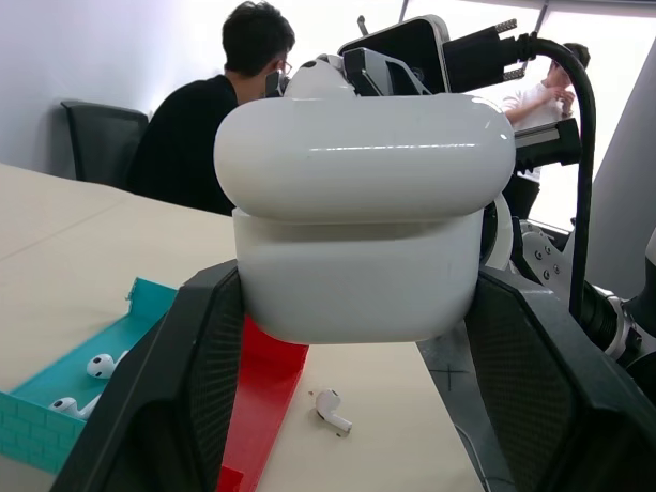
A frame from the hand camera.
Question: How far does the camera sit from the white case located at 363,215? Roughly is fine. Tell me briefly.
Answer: I'd estimate 8 centimeters.

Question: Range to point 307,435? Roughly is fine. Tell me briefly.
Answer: The depth is 26 centimeters.

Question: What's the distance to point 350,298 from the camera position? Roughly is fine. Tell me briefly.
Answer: Around 8 centimeters.

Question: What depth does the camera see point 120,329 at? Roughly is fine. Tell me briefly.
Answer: Close to 33 centimeters.

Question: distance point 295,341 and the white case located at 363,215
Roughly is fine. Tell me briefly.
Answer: Just about 3 centimeters.

